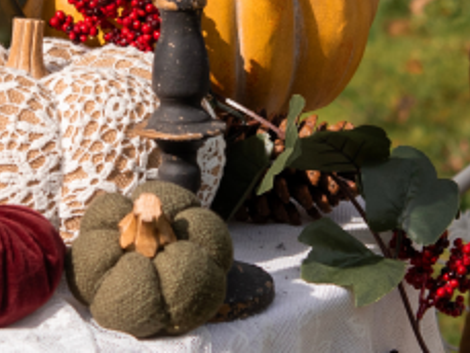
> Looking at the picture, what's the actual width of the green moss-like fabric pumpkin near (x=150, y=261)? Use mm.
about 91 mm
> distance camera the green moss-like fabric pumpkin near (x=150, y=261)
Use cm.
about 97.6 cm
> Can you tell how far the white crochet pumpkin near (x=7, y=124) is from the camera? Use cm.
about 104.1 cm
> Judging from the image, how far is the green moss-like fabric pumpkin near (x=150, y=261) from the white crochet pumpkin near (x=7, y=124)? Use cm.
about 13.4 cm
